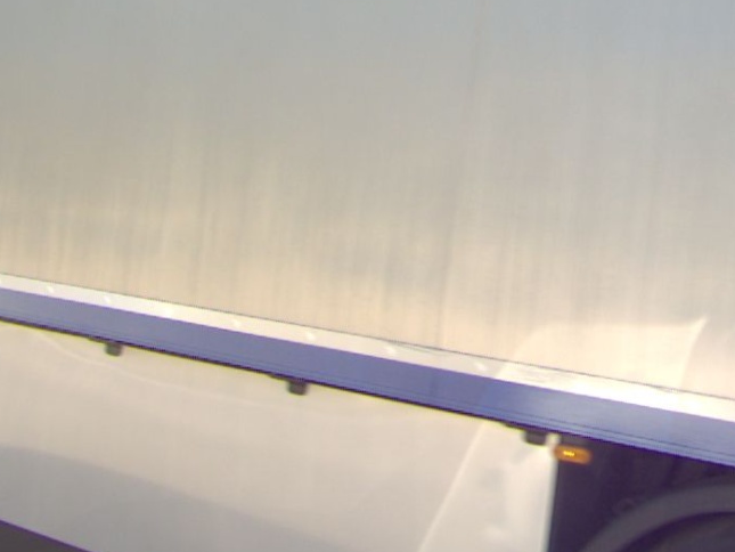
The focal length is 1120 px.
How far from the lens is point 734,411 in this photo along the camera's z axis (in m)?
2.50

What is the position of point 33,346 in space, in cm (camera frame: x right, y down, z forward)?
(-155, 33, 586)

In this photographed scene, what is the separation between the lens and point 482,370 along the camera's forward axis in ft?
9.91

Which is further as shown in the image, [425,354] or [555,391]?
[425,354]

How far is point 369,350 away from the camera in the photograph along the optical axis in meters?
3.29

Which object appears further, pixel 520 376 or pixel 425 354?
pixel 425 354

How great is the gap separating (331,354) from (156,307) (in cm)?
80

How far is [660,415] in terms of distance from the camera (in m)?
2.64

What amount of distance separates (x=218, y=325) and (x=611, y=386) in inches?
56.6

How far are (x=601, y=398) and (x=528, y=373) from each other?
24 cm

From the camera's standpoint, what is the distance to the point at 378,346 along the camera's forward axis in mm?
3279

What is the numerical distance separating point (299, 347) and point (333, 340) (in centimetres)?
14

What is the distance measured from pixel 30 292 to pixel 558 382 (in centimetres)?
227

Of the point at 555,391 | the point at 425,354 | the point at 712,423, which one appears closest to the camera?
the point at 712,423

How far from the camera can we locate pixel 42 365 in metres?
5.82

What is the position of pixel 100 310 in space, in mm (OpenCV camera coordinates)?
(-870, 115, 4076)

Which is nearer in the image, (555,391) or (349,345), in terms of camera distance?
(555,391)

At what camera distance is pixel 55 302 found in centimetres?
425

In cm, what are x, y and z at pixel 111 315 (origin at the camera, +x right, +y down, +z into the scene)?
(-83, 13, 403)

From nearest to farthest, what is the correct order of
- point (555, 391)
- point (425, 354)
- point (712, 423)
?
point (712, 423) < point (555, 391) < point (425, 354)

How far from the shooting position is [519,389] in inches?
115

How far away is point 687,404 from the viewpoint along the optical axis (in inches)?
102

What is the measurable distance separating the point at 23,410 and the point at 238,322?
2.18 m
